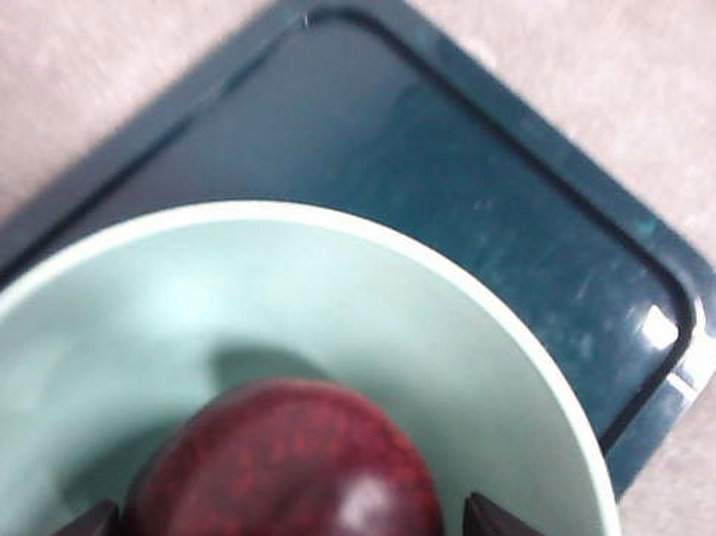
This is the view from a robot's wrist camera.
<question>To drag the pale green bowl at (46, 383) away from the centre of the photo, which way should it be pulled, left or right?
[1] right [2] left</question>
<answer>[2] left</answer>
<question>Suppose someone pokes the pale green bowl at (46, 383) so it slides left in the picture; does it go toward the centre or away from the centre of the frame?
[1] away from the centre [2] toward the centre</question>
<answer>[1] away from the centre</answer>
